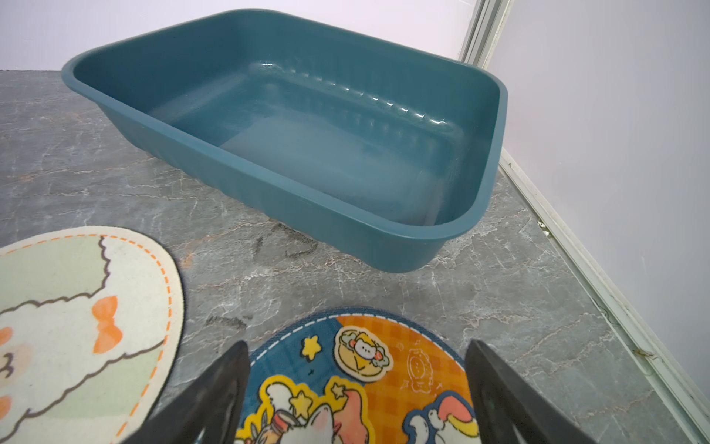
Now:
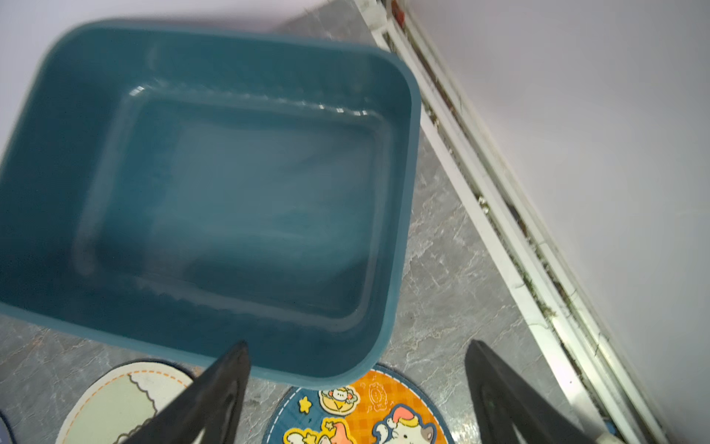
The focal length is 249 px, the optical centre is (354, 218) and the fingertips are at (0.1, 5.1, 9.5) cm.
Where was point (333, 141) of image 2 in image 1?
[404, 136]
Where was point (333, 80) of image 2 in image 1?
[426, 90]
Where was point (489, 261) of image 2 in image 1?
[561, 263]
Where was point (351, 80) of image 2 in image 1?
[443, 92]
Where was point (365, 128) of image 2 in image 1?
[436, 135]
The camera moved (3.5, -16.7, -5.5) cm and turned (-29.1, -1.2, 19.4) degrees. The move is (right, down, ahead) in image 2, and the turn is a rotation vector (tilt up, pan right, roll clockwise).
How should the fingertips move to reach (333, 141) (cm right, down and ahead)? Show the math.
Same point in image 1: (404, 136)
Lens distortion: small
With the camera's turn undone = (404, 136) rotated by (29.1, 1.2, -19.4) degrees = (361, -72)
Shift in y = -72 - 141 = -213 px
Pixels from centre = -72 - 218 = -290 px
Depth = (focal length * move down - pixels from centre * move ahead) / shift = (249 * (-16.7) - (-290) * (-5.5)) / (-213) = (-4158.3 - 1595) / (-213) = -5753.3 / (-213) = 27.0 cm
Right of the camera ≈ -2.3 cm
Down from the camera ≈ -7.8 cm
Offset = (right, down, depth) - fingertips = (-2.3, -7.8, 27.0) - (0.1, 5.1, 9.5) = (-2.4, -12.9, 17.5) cm
If I closed now, would that point be between the fingertips? no
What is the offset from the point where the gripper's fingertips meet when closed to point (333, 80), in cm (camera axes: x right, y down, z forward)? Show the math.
Same point in image 1: (426, 90)
Lens distortion: small
With the camera's turn undone = (426, 90) rotated by (29.1, 1.2, -19.4) degrees = (372, -193)
Shift in y = -193 - 80 = -273 px
Pixels from centre = -193 - 218 = -411 px
Depth = (focal length * move down - pixels from centre * move ahead) / shift = (249 * (-16.7) - (-411) * (-5.5)) / (-273) = (-4158.3 - 2260.5) / (-273) = -6418.8 / (-273) = 23.5 cm
Right of the camera ≈ -2.0 cm
Down from the camera ≈ -12.1 cm
Offset = (right, down, depth) - fingertips = (-2.0, -12.1, 23.5) - (0.1, 5.1, 9.5) = (-2.1, -17.2, 14.0) cm
If I closed now, would that point be between the fingertips? no
